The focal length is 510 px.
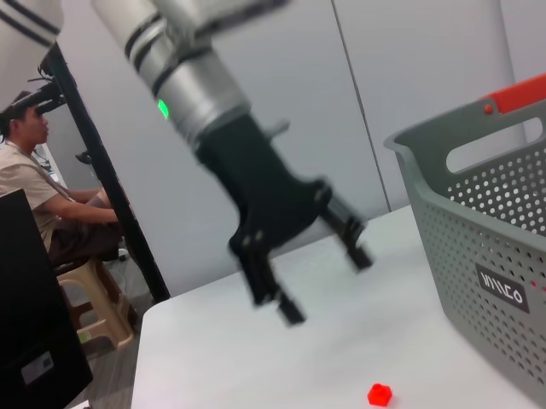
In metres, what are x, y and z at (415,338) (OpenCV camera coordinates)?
(0.135, 0.129, 0.513)

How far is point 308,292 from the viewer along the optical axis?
0.675 m

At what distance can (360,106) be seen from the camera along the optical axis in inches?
31.43

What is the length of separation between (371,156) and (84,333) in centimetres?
200.0

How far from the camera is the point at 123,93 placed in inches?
29.70

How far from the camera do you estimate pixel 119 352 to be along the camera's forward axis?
232.6cm

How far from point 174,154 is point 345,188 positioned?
277mm

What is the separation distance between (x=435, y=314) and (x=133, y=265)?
3047mm

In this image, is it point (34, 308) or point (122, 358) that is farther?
point (122, 358)

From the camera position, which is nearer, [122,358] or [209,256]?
[209,256]

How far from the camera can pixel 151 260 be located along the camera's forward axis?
4.046 feet

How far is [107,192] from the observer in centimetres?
118.7

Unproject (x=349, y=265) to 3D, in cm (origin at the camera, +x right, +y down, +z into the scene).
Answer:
(9.8, 8.0, 70.9)

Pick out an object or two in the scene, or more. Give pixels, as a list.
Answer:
- seated person (34, 197)

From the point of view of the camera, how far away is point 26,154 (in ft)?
6.806

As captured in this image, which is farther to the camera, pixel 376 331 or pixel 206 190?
pixel 206 190

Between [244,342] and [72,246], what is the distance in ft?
6.426

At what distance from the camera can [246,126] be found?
42.3 centimetres
